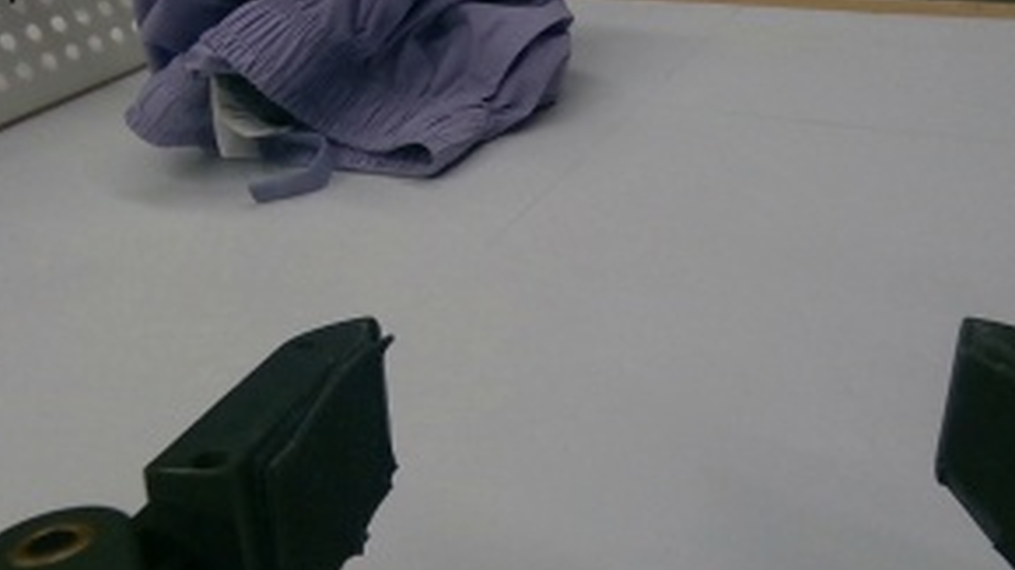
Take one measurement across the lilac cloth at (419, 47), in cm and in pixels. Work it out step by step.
Physical size ≈ 18.8 cm
Edges: (148, 47), (568, 47)
Apparent size = 568 - 148 = 420 px
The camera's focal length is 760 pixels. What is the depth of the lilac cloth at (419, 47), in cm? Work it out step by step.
Distance = focal length * physical size / apparent size = 760 * 18.8 / 420 = 34.0 cm
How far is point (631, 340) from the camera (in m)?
0.221
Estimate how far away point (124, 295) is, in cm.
26.5
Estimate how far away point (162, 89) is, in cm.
32.0
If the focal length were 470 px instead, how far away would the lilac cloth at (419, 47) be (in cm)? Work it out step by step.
Distance = focal length * physical size / apparent size = 470 * 18.8 / 420 = 21.0 cm
